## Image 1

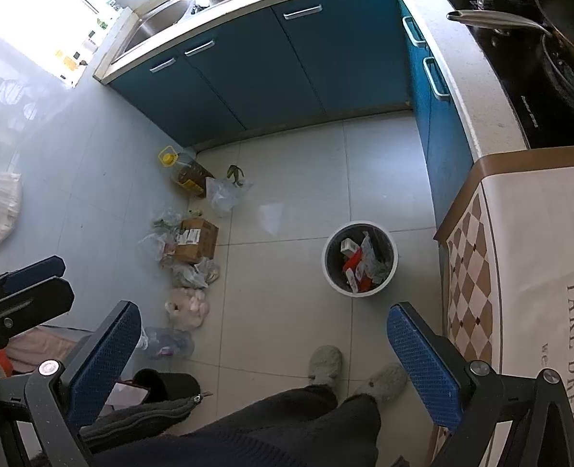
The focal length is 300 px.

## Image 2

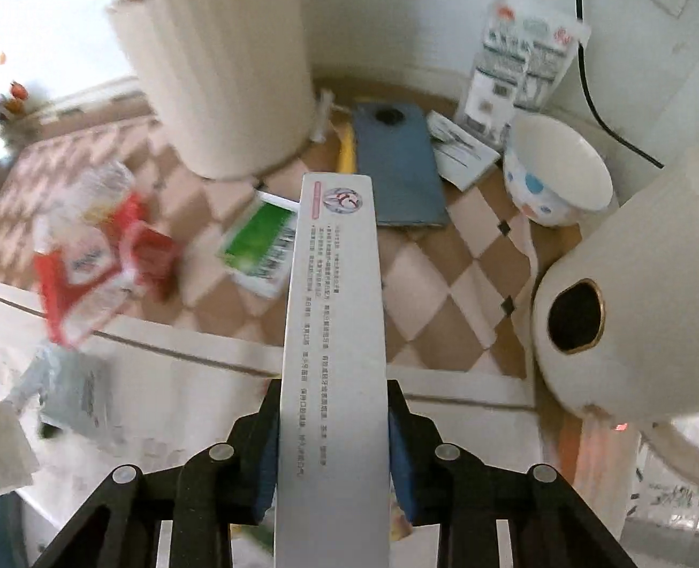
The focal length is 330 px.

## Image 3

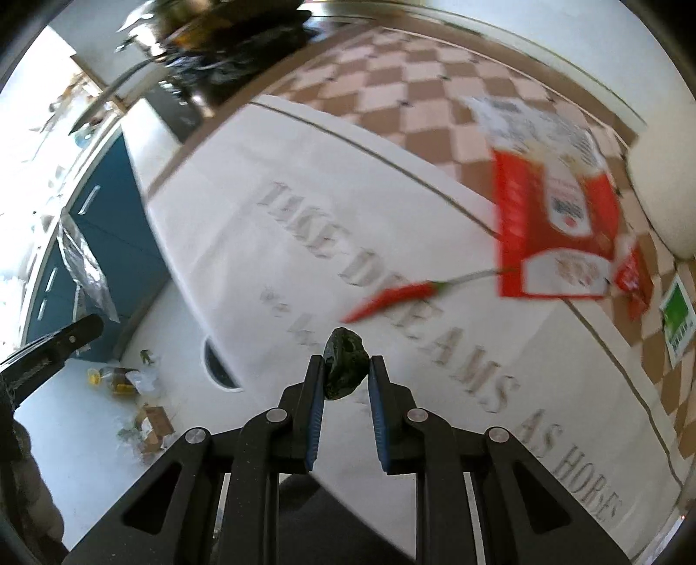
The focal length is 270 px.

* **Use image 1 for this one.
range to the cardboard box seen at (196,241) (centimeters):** 132.7
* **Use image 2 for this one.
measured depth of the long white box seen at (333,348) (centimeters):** 11.0
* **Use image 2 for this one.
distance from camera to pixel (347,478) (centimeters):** 8.6
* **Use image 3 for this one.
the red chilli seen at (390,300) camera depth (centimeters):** 18.4
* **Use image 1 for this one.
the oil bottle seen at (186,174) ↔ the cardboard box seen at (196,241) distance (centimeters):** 36.6
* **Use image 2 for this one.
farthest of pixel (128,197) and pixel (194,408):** pixel (128,197)
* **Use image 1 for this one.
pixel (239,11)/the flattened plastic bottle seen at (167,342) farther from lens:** flattened plastic bottle seen at (167,342)
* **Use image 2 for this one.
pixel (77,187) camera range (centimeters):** 27.6
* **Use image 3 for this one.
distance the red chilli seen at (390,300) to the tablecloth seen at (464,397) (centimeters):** 8.5
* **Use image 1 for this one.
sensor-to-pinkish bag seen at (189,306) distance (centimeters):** 132.2
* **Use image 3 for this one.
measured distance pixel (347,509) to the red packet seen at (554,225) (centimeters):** 27.3
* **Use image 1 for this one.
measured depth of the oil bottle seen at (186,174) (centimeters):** 143.0
